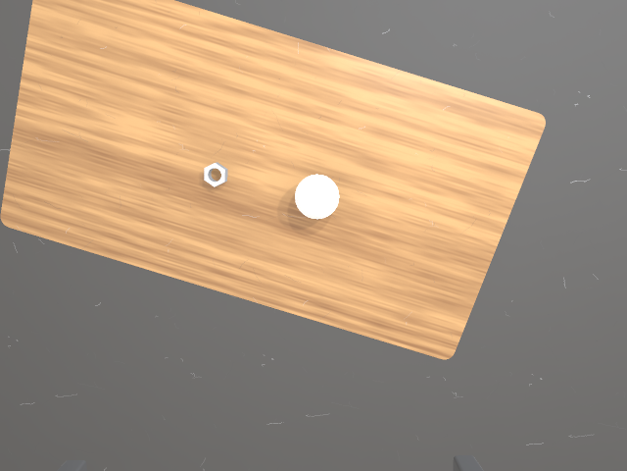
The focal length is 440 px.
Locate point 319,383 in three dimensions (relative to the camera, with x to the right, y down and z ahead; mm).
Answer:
(7, 152, 449)

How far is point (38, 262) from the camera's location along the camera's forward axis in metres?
0.44

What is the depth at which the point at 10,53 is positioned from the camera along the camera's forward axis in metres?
0.40

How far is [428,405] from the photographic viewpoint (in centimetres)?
44.8

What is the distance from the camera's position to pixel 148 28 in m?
0.39

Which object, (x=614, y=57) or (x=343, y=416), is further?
(x=343, y=416)

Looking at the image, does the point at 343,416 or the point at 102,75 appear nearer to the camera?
the point at 102,75

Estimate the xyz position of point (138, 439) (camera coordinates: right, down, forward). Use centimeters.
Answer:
(-18.9, 22.0, 47.3)

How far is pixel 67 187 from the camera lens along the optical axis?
422mm

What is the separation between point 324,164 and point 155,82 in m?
0.17

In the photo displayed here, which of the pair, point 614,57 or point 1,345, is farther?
point 1,345

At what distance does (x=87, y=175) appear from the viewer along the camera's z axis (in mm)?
418

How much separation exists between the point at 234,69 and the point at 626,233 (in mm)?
389

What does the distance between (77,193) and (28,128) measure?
0.07m

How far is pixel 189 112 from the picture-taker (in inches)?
15.82

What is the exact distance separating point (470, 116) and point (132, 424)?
463mm

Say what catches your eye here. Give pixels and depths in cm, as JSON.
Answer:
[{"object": "nut", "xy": [209, 176], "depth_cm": 40.5}, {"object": "ball", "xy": [316, 196], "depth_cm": 37.1}]

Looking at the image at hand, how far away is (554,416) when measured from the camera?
1.452 ft
